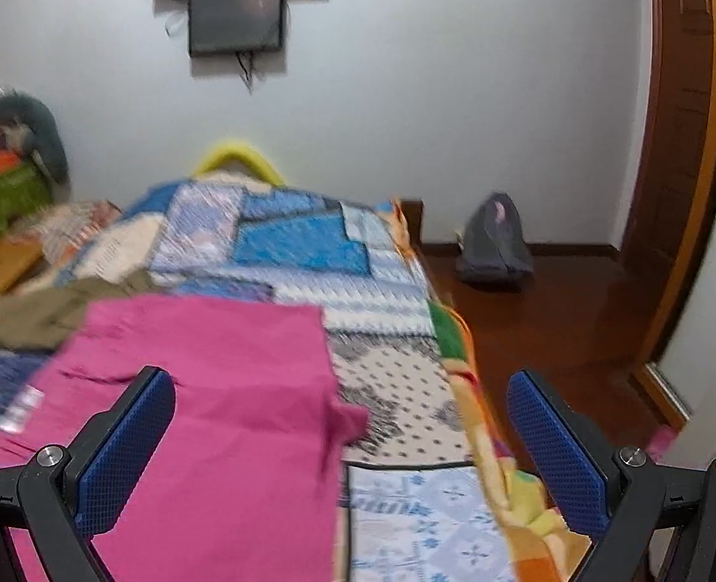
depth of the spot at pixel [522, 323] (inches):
58.6
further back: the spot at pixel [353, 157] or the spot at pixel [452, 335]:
spot at pixel [353, 157]
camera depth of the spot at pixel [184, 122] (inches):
58.9
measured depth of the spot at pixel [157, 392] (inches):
3.8
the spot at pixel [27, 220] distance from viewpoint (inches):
39.5
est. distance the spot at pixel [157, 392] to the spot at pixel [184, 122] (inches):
68.5
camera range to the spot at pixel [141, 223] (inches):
30.8
